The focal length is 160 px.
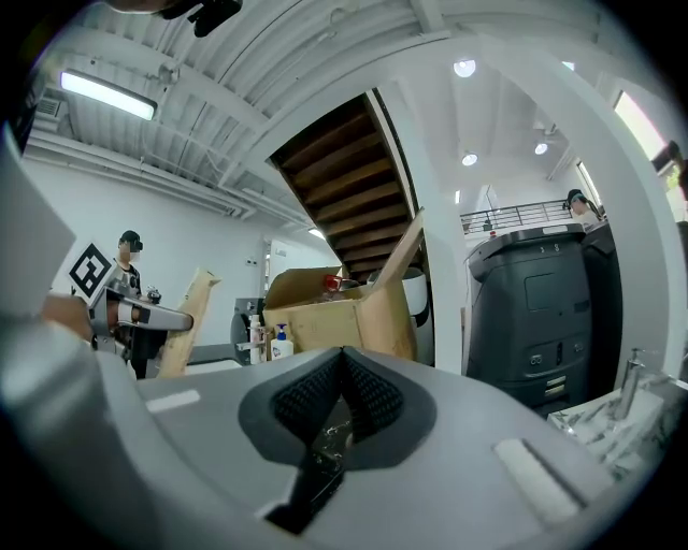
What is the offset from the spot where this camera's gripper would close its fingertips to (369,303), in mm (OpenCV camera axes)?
(74, 39, 336)

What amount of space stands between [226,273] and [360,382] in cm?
288.1

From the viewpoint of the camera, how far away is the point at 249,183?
2004 mm

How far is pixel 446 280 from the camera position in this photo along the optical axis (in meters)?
0.521

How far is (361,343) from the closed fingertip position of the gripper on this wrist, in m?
0.329

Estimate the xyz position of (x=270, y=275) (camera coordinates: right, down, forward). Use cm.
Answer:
(-137.0, 9.3, 282.9)

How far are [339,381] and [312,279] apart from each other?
78.6cm

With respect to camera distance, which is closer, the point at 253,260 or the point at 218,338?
the point at 218,338

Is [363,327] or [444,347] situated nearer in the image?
[363,327]

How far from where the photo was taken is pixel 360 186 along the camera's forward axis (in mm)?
1737

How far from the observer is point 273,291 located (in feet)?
2.232

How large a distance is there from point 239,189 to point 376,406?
2.769 meters

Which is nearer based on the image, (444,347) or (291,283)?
(444,347)

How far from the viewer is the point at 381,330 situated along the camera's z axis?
1.531ft

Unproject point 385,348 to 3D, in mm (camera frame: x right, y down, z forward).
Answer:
(123, 240, 462)

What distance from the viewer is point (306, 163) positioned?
1.681 metres

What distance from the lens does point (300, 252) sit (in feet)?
11.557

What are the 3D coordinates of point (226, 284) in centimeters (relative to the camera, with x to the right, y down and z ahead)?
(-187.1, 21.6, 223.0)

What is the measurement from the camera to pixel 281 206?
239.1 cm

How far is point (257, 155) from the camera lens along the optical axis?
1.406 metres

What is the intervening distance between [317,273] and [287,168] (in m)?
1.597

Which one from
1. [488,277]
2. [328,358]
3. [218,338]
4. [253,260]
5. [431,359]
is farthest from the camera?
[253,260]

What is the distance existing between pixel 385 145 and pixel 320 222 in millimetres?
1299

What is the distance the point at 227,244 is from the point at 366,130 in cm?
253.7

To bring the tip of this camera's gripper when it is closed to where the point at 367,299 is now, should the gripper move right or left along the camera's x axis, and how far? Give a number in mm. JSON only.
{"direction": "right", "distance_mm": 67}

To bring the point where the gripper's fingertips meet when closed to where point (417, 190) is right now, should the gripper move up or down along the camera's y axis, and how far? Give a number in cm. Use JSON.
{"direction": "up", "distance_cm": 39.0}

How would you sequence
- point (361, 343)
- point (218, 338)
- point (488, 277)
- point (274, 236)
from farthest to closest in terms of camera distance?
point (274, 236)
point (218, 338)
point (488, 277)
point (361, 343)
